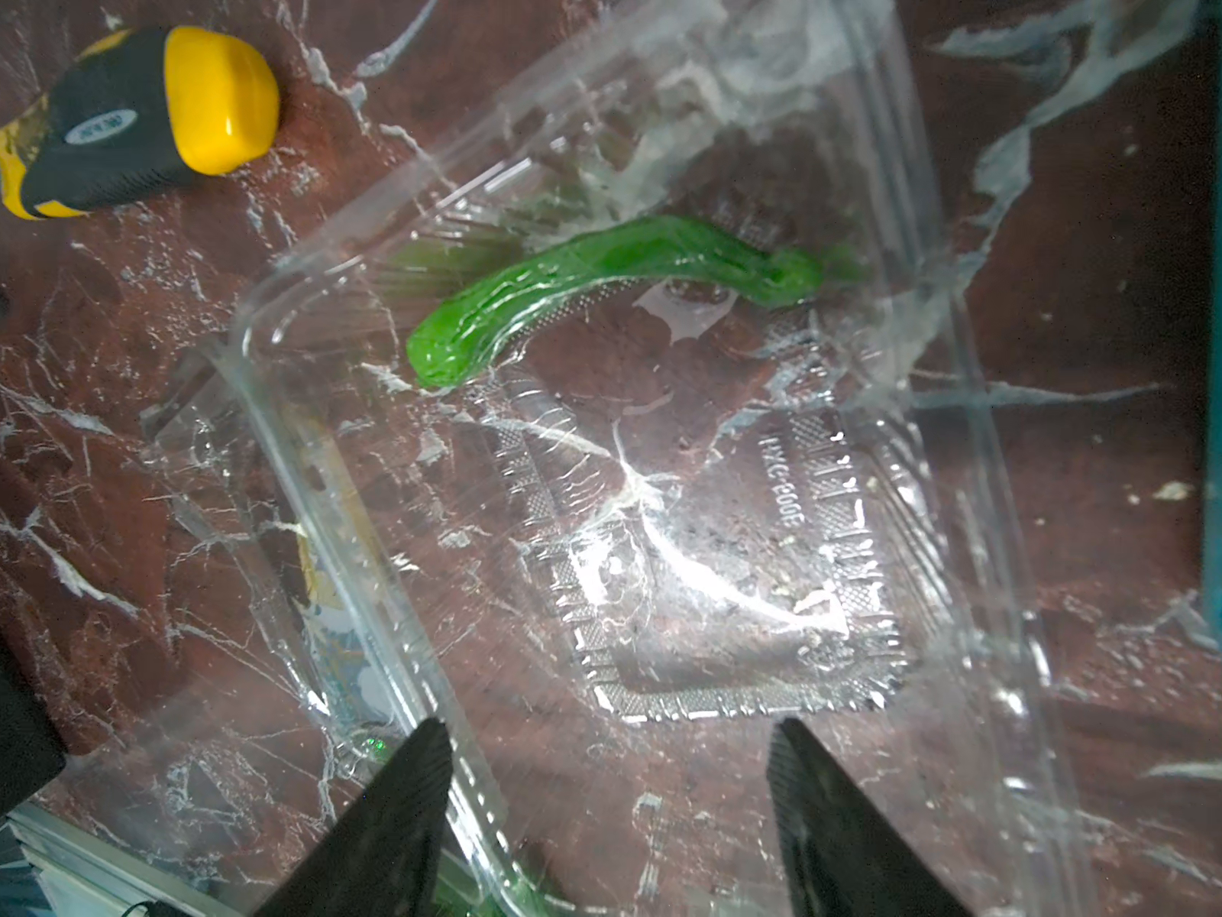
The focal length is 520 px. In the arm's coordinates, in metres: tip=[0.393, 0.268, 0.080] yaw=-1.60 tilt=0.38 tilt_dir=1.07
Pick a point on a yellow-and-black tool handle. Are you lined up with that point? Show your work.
Yellow-and-black tool handle: pixel (158, 112)
Spot straight below the gripper: (683, 567)
Gap right in the image ≈ -0.148 m
Gap up in the image ≈ 0.118 m
Image right, in the arm's axes = (cos(yaw), sin(yaw)) = (cos(-1.60), sin(-1.60)) = (-0.029, -1.000)
Image up, in the arm's axes = (-sin(yaw), cos(yaw)) = (1.000, -0.029)
Move = gap right × image right + gap up × image up = -0.148 × (-0.029, -1.000) + 0.118 × (1.000, -0.029) = (0.122, 0.145) m
Target = tip + move = (0.393, 0.268) + (0.122, 0.145) = (0.515, 0.413) m
Length of the move = √(0.122² + 0.145²) = 0.189 m
Lined up (within 0.02 m)? 0.189 ≥ 0.02, so no
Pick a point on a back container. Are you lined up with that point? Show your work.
Back container: pixel (637, 545)
Spot straight below the gripper: (683, 567)
Gap right in the image ≈ -0.014 m
Gap up in the image ≈ 0.004 m
Image right, in the arm's axes = (cos(yaw), sin(yaw)) = (cos(-1.60), sin(-1.60)) = (-0.029, -1.000)
Image up, in the arm's axes = (-sin(yaw), cos(yaw)) = (1.000, -0.029)
Move = gap right × image right + gap up × image up = -0.014 × (-0.029, -1.000) + 0.004 × (1.000, -0.029) = (0.004, 0.014) m
Target = tip + move = (0.393, 0.268) + (0.004, 0.014) = (0.397, 0.282) m
Length of the move = √(0.004² + 0.014²) = 0.015 m
Lined up (within 0.02 m)? 0.015 < 0.02, so yes
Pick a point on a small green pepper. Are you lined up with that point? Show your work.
Small green pepper: pixel (652, 246)
Spot straight below the gripper: (683, 567)
Gap right in the image ≈ -0.009 m
Gap up in the image ≈ 0.084 m
Image right, in the arm's axes = (cos(yaw), sin(yaw)) = (cos(-1.60), sin(-1.60)) = (-0.029, -1.000)
Image up, in the arm's axes = (-sin(yaw), cos(yaw)) = (1.000, -0.029)
Move = gap right × image right + gap up × image up = -0.009 × (-0.029, -1.000) + 0.084 × (1.000, -0.029) = (0.084, 0.007) m
Target = tip + move = (0.393, 0.268) + (0.084, 0.007) = (0.477, 0.275) m
Length of the move = √(0.084² + 0.007²) = 0.084 m
Lined up (within 0.02 m)? 0.084 ≥ 0.02, so no
